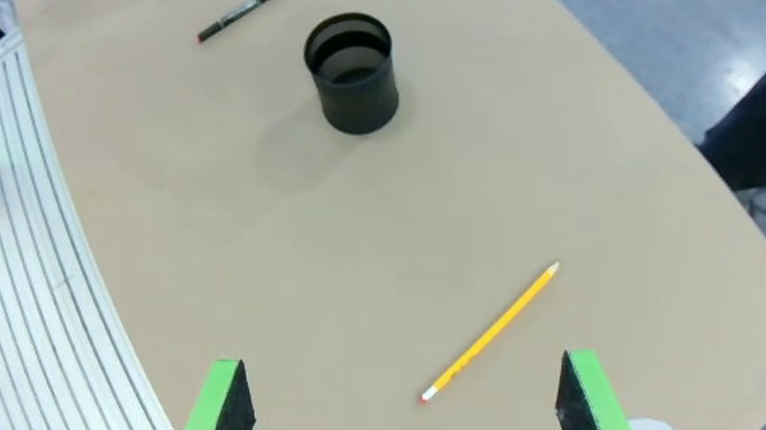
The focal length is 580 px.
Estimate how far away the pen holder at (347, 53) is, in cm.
58.5
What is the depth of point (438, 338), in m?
0.522
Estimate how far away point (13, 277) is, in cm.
71.8
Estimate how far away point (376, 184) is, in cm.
57.7
